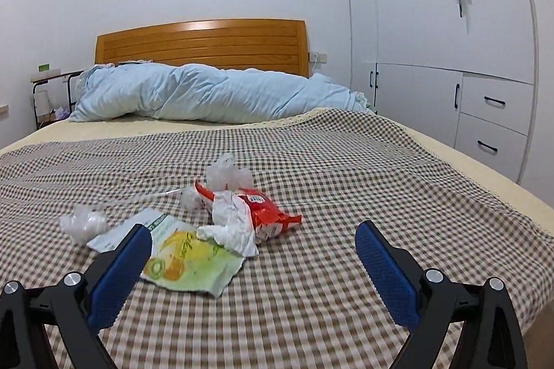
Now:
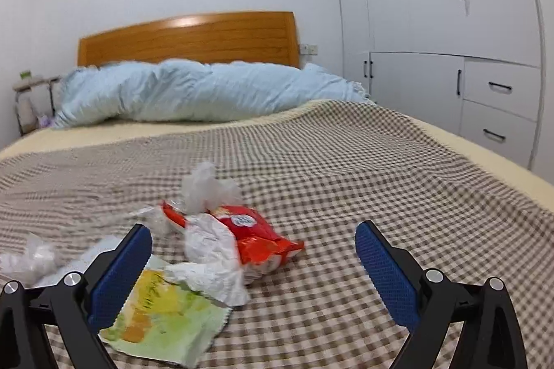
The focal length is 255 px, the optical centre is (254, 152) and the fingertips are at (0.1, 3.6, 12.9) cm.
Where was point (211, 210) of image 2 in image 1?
[231, 190]
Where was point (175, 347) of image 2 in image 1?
[204, 282]
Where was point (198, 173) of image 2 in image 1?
[221, 162]
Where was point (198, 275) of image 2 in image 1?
[222, 233]
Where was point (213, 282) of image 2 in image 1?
[233, 238]
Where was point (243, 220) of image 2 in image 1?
[255, 198]
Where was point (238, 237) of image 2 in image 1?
[252, 209]
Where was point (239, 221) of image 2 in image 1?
[252, 199]
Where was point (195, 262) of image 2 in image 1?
[220, 225]
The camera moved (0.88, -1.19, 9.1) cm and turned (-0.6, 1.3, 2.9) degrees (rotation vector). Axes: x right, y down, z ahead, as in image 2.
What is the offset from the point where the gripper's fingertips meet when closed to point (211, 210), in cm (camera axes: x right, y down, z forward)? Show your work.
Same point in image 1: (231, 190)
Lens distortion: too large to triangulate
Estimated depth ≈ 29.0 cm
Right of the camera ≈ -5.0 cm
Down from the camera ≈ 6.9 cm
From the fingertips = (right, down, depth) − fingertips = (-5.0, 6.9, 29.0) − (0.1, 3.6, 12.9) = (-5.1, 3.3, 16.1) cm
Between the fingers? no
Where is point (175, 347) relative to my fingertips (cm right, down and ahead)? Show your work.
Same point in image 1: (204, 282)
Lens distortion: too large to triangulate
Estimated depth ≈ 13.9 cm
Right of the camera ≈ -5.8 cm
Down from the camera ≈ 14.3 cm
From the fingertips = (right, down, depth) − fingertips = (-5.8, 14.3, 13.9) − (0.1, 3.6, 12.9) = (-5.9, 10.7, 1.0) cm
Between the fingers? no
